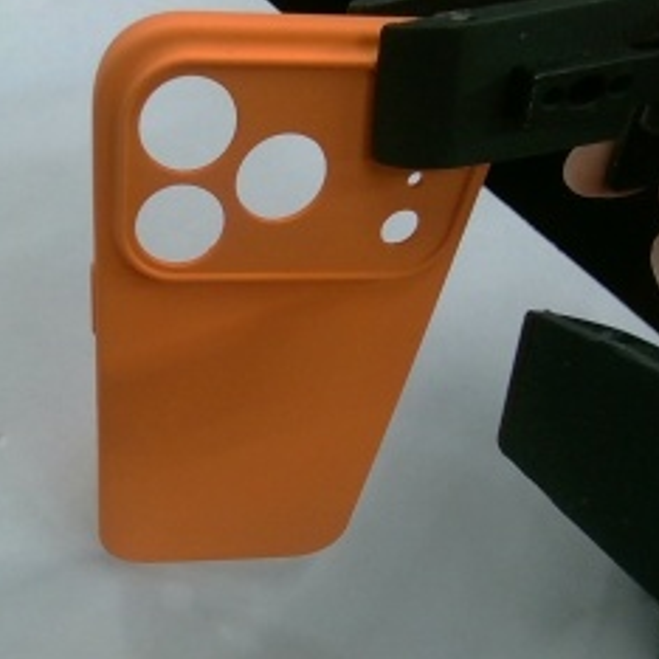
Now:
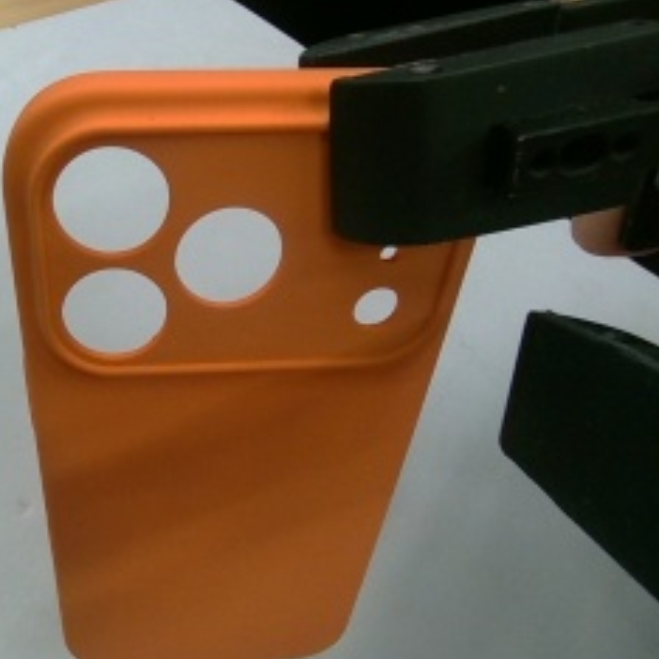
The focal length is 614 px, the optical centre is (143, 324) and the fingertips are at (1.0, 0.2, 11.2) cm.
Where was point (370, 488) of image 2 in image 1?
[380, 394]
